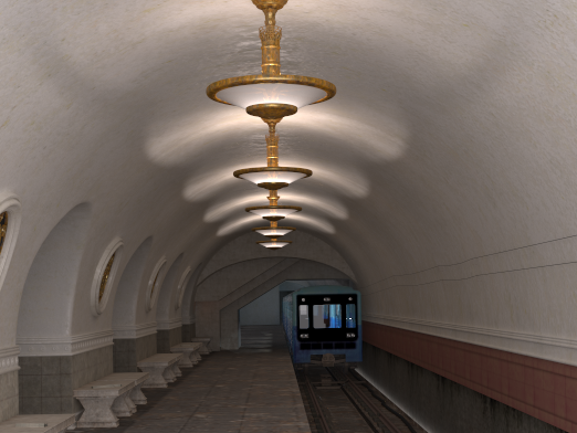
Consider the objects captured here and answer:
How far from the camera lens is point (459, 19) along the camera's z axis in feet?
23.9

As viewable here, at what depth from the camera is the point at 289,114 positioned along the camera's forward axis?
7.70 metres

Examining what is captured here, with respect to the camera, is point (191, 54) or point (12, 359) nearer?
point (191, 54)

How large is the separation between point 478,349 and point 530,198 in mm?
4753

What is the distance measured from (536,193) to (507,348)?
3263 millimetres

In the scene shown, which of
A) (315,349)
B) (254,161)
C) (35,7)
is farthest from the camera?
(315,349)

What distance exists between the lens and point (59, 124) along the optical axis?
344 inches

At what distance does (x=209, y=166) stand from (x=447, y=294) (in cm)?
436

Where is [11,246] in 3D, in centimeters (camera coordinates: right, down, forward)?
(-258, 29, 921)

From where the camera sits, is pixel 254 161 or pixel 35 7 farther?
pixel 254 161

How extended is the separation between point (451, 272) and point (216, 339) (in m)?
18.9

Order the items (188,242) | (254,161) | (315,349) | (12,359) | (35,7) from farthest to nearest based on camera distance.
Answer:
1. (315,349)
2. (188,242)
3. (254,161)
4. (12,359)
5. (35,7)

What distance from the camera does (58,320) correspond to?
42.6 ft

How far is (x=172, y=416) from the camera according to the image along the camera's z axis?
45.9 feet

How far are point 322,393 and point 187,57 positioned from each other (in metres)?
21.0

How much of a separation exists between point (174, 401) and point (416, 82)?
8.70 m

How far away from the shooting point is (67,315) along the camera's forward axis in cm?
1299

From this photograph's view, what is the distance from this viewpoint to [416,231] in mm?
16437

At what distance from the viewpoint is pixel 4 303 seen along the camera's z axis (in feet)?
31.9

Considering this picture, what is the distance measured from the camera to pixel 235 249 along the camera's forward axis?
31656 millimetres

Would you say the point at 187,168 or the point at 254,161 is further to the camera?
the point at 254,161

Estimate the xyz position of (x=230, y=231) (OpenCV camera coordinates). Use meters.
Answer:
(-1.66, 0.44, 28.24)

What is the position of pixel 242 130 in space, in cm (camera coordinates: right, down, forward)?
(-62, -116, 1348)
